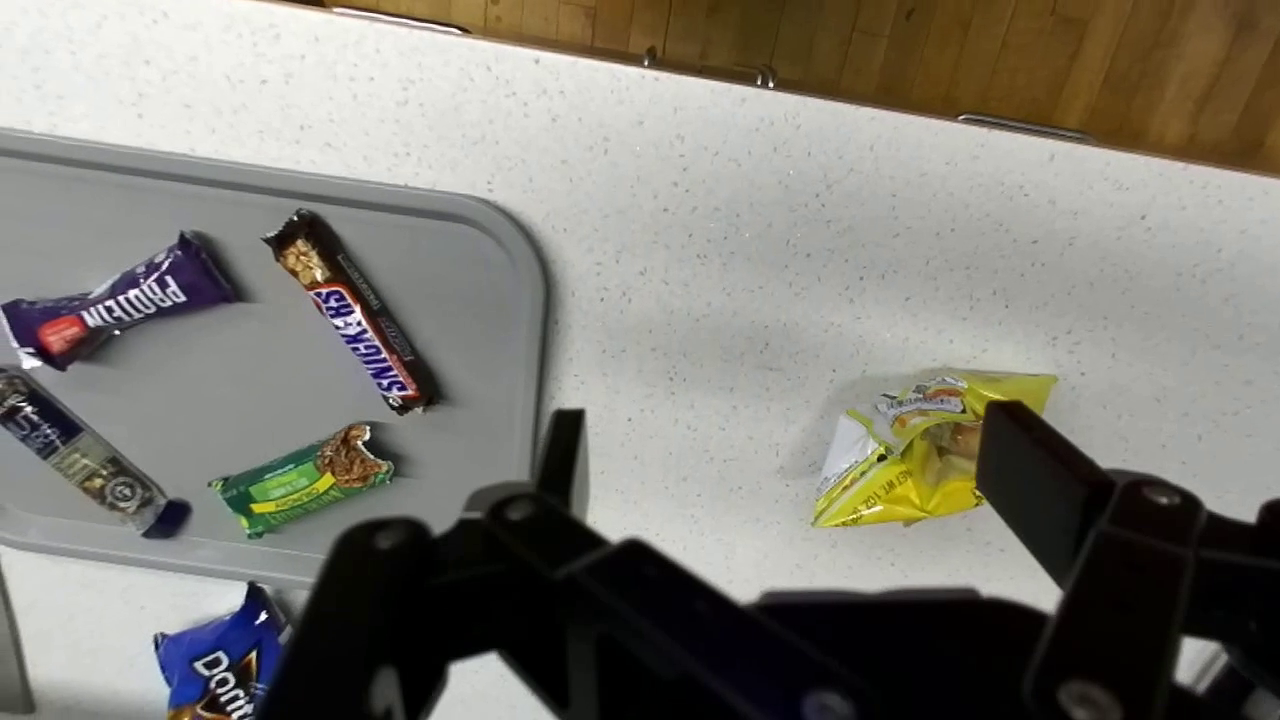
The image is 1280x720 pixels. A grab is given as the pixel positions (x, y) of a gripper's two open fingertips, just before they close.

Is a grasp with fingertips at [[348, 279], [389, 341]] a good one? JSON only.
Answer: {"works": false, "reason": "too_narrow"}

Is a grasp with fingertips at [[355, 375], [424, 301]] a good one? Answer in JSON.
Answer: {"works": true}

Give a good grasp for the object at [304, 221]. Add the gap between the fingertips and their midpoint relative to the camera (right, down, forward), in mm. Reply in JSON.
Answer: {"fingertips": [[301, 297], [426, 320]], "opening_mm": 77, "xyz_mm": [-172, -26, 445]}

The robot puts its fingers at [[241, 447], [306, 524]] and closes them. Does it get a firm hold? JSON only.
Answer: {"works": true}

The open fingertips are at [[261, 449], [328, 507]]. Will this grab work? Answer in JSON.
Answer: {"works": true}

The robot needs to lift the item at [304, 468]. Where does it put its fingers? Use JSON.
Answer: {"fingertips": [[281, 438], [334, 508]]}

